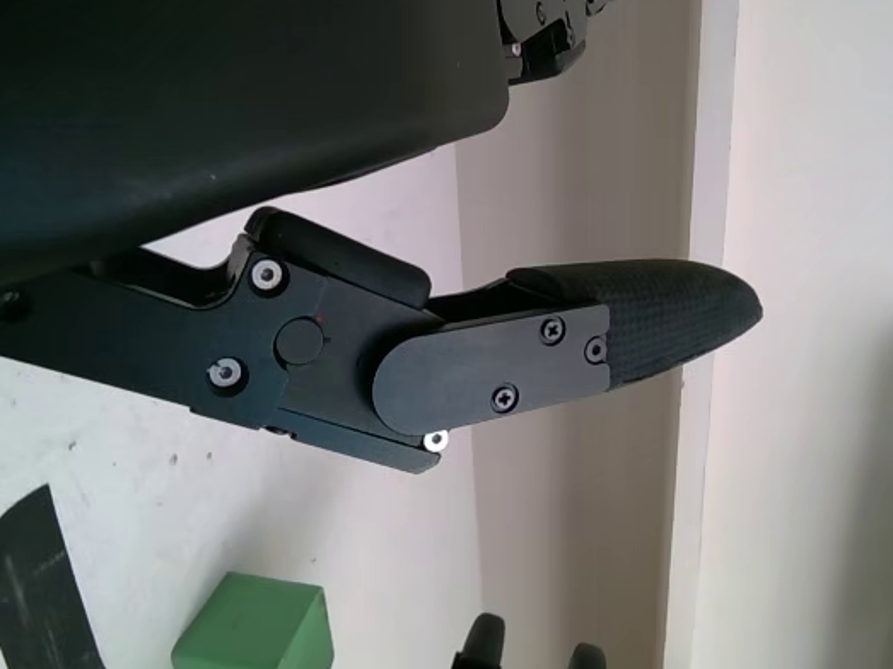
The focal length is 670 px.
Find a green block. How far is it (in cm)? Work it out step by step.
Location: (255, 639)
Opposite edges: (188, 628), (328, 628)
Apparent size = 328 − 188 = 140 px
Real size ≈ 5.4 cm
Depth = focal length × real size / apparent size = 670 × 5.4 / 140 = 25.8 cm
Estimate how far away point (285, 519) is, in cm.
31.6
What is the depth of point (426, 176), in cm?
45.3
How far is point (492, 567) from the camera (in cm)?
68.8
